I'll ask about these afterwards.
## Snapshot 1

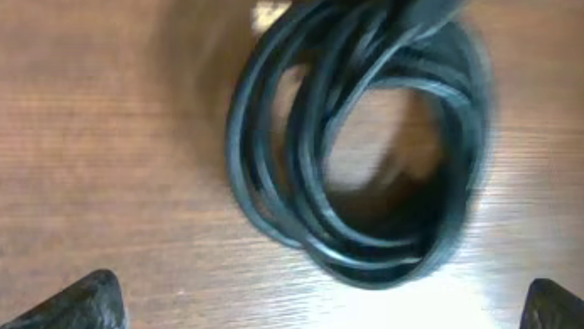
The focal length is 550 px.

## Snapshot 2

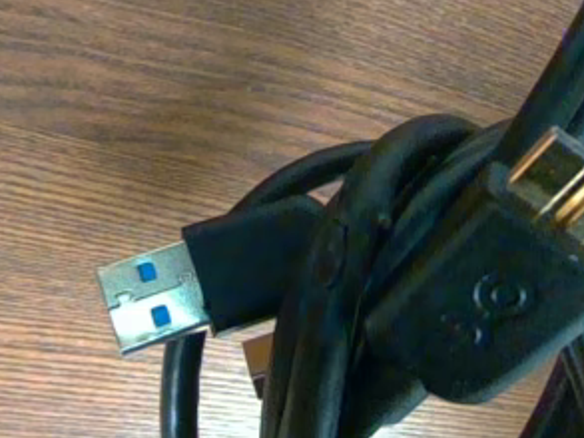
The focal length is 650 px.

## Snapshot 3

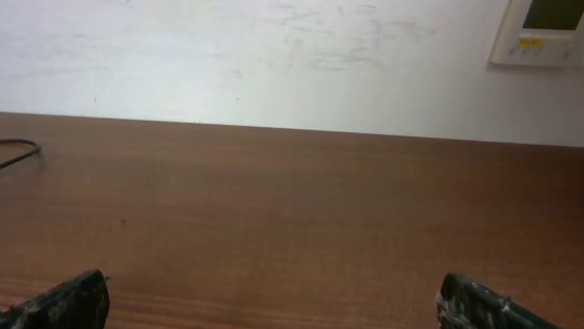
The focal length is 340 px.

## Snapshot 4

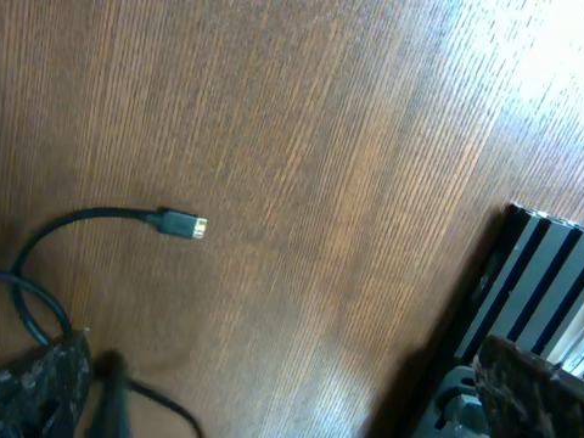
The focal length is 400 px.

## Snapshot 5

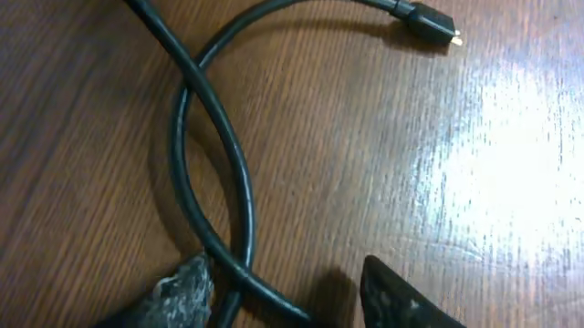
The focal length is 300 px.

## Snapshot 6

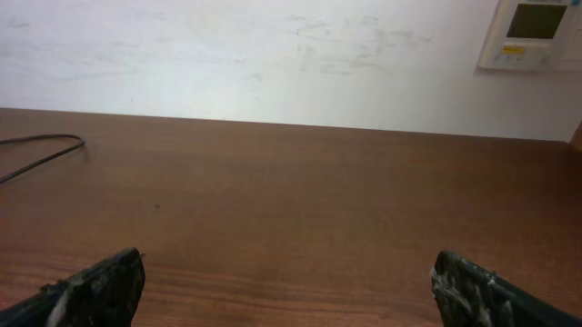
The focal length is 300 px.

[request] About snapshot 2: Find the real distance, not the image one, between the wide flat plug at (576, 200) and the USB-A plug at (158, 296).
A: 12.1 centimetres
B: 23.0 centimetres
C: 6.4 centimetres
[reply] C
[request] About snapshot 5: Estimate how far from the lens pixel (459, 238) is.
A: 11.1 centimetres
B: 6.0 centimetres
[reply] A
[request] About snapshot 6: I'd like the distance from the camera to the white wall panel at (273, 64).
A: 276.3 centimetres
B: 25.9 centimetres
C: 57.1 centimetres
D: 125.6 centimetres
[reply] C
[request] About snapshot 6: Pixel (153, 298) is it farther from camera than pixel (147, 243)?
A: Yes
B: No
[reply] B
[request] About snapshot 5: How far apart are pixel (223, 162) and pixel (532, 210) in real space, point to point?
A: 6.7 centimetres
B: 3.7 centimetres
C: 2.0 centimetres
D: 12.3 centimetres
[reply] D
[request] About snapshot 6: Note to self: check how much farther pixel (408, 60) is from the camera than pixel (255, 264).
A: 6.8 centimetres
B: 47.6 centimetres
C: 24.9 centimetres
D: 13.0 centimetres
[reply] C
